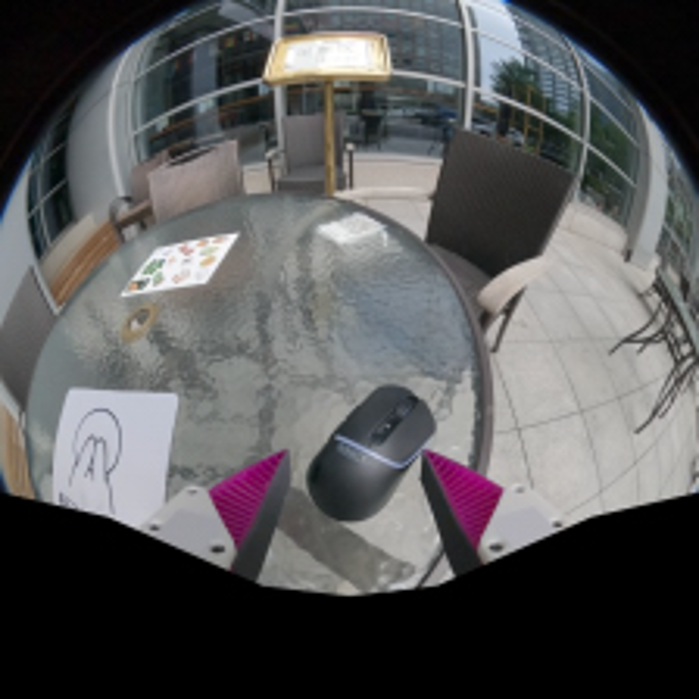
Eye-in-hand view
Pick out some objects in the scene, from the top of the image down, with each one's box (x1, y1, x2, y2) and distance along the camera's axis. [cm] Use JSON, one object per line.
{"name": "black metal chair", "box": [359, 109, 387, 150], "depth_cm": 204.7}
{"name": "dark wicker chair", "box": [265, 112, 353, 193], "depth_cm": 173.5}
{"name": "dark wicker chair", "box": [399, 131, 577, 353], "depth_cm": 73.9}
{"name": "beige chair", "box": [150, 140, 247, 225], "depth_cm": 95.6}
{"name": "white paper", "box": [318, 212, 384, 243], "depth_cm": 43.3}
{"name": "white paper", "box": [122, 234, 237, 296], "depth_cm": 38.7}
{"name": "beige chair", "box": [477, 256, 552, 353], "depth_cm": 46.7}

